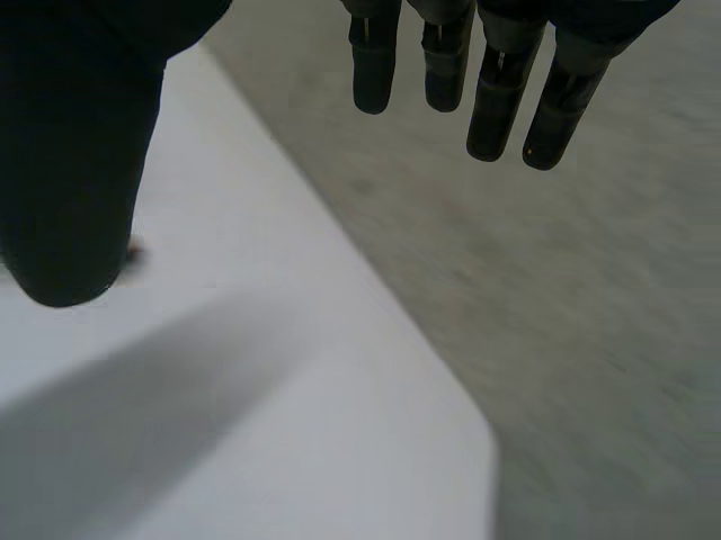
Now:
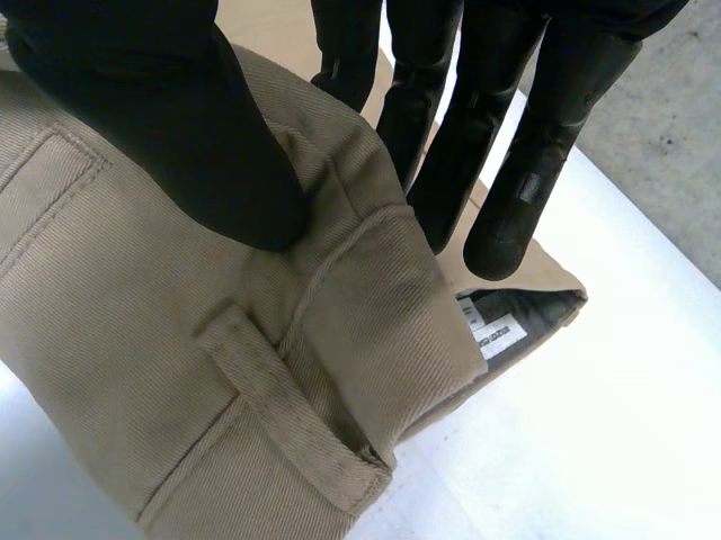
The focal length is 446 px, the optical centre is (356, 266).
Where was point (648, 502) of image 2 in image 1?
[284, 468]
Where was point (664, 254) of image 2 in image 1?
[358, 273]
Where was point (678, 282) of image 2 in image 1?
[365, 296]
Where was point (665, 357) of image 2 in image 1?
[335, 354]
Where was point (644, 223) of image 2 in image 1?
[349, 247]
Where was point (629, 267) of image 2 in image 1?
[323, 281]
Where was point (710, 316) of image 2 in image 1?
[385, 323]
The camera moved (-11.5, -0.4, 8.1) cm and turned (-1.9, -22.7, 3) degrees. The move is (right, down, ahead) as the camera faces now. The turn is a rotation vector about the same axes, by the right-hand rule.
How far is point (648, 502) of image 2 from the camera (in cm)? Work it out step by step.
Same point in image 1: (284, 468)
Lens distortion: small
With the camera's turn undone = (284, 468) rotated by (1.9, 22.7, -3) degrees = (474, 453)
Shift in x = 474 - 648 = -174 px
Pixels from centre = 474 - 356 = 118 px
Depth = (focal length × move right - pixels from centre × move ahead) / shift = (446 × (-11.5) - 118 × 8.1) / (-174) = (-5129 - 955.8) / (-174) = -6084.8 / (-174) = 35.0 cm
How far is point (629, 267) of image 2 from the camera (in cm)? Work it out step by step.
Same point in image 1: (323, 281)
Lens distortion: small
With the camera's turn undone = (323, 281) rotated by (1.9, 22.7, -3) degrees = (505, 263)
Shift in x = 505 - 629 = -124 px
Pixels from centre = 505 - 356 = 149 px
Depth = (focal length × move right - pixels from centre × move ahead) / shift = (446 × (-11.5) - 149 × 8.1) / (-124) = (-5129 - 1206.9) / (-124) = -6335.9 / (-124) = 51.1 cm
